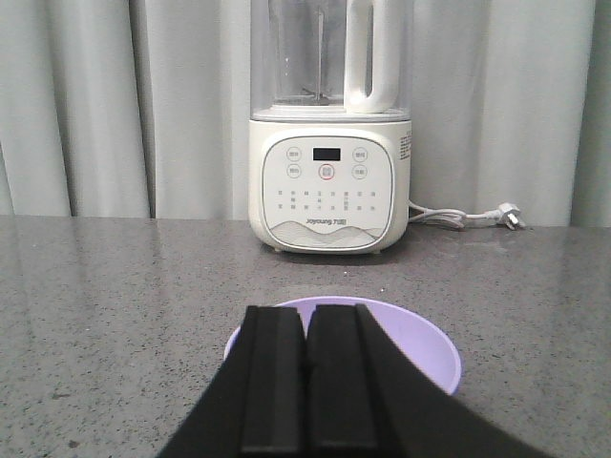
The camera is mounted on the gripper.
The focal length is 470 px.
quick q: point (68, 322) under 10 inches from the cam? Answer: Nope
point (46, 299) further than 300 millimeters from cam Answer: Yep
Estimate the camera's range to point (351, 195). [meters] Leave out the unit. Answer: 0.528
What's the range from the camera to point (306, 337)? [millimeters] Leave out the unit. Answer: 97
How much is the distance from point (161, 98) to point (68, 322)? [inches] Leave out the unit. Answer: 15.0
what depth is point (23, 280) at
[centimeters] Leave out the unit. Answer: 52.4
